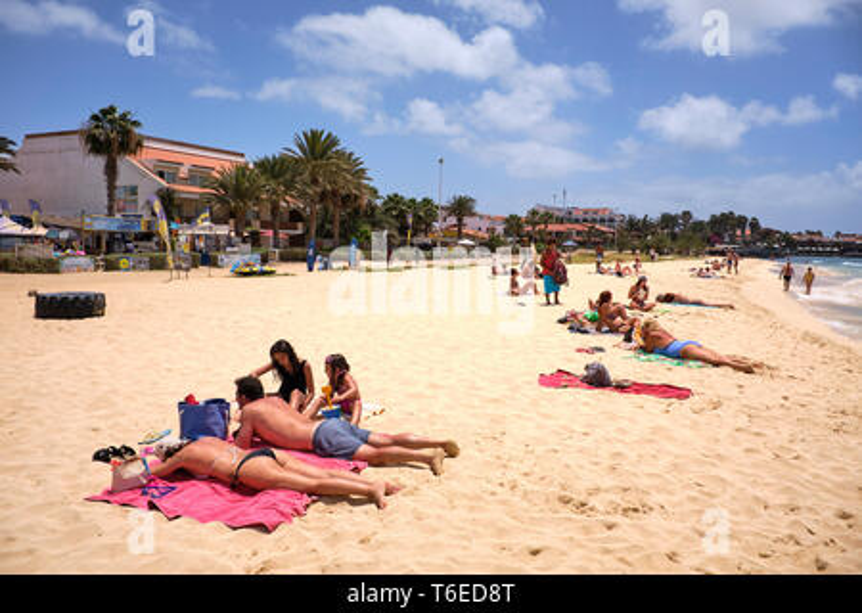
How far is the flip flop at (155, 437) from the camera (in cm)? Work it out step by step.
Endpoints: (138, 441), (172, 431)
Actual size: about 30.3 cm
Size in the image = sqrt((172 - 138)^2 + (441 - 431)^2) = 35 px
Focal length: about 500 px
Distance from the camera = focal length * actual size / size in the image = 500 * 30.3 / 35 = 432.9 cm
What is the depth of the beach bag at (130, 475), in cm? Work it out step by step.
Endpoints: (111, 474), (150, 474)
Actual size: about 27.5 cm
Size in the image = 150 - 111 = 39 px
Distance from the camera = focal length * actual size / size in the image = 500 * 27.5 / 39 = 352.6 cm
